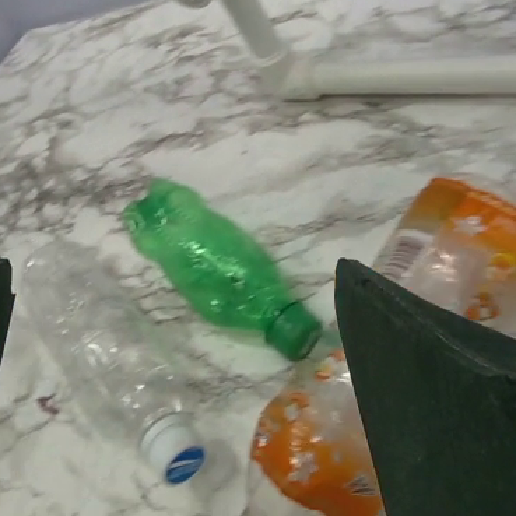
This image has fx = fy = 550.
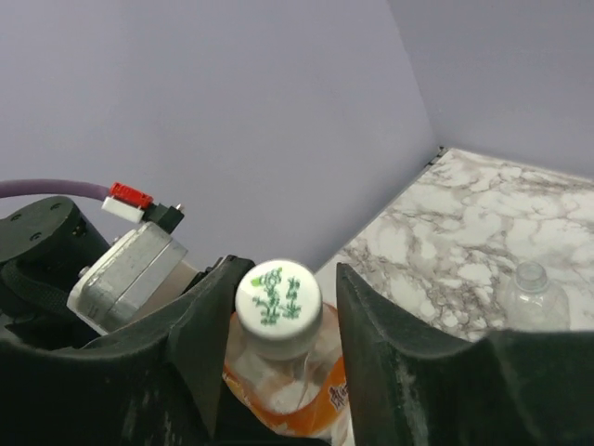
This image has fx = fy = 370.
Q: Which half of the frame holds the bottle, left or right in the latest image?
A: right
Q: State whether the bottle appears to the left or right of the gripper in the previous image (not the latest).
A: left
